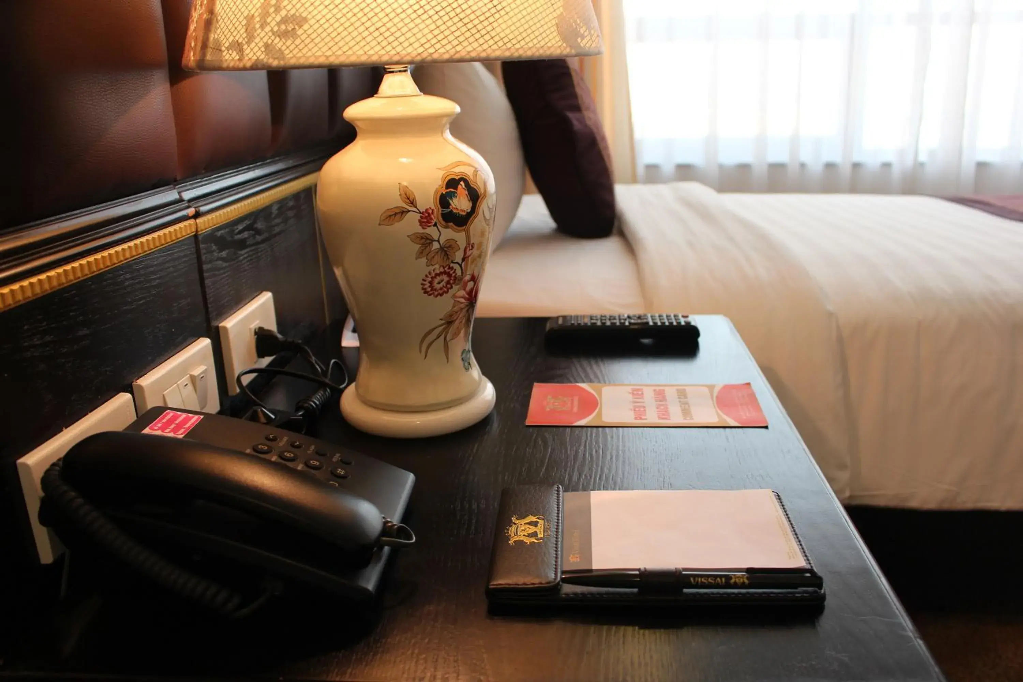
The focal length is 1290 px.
Between the black pen and the white pillow, the one lying at greater depth is the white pillow.
Measured point to point, the black pen at pixel x=699, y=579 and the notepad at pixel x=678, y=531 are 5.1 cm apart.
In this image, the depth of the notepad is roughly 74.2 cm.
The distance from the spot at pixel x=232, y=507 to the white pillow at pixel x=482, y=128 is 92.9 cm.
